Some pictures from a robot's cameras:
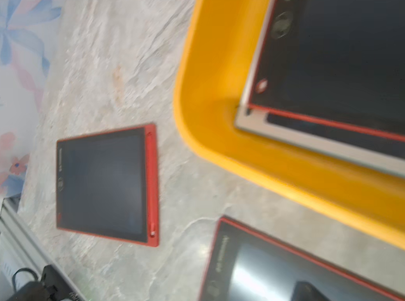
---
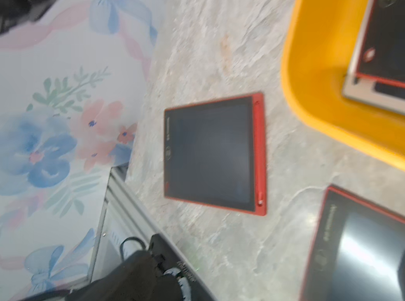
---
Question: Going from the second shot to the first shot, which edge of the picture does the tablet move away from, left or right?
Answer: Right

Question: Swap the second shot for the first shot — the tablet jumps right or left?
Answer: Left

